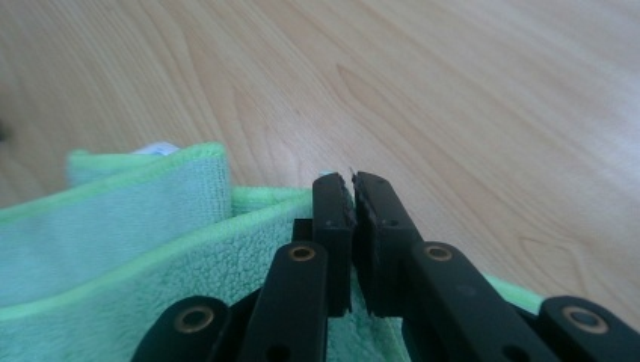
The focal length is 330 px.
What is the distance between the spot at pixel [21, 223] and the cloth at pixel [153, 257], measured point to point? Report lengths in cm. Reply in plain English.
About 6.4 centimeters.
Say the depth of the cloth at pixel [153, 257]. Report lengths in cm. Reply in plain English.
About 11.1 centimeters from the camera.
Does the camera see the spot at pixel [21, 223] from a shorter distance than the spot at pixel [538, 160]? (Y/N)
Y
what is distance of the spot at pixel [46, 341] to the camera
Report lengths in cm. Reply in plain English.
Approximately 9.6 centimeters.
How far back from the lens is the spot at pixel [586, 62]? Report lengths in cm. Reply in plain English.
18.0 centimeters from the camera.
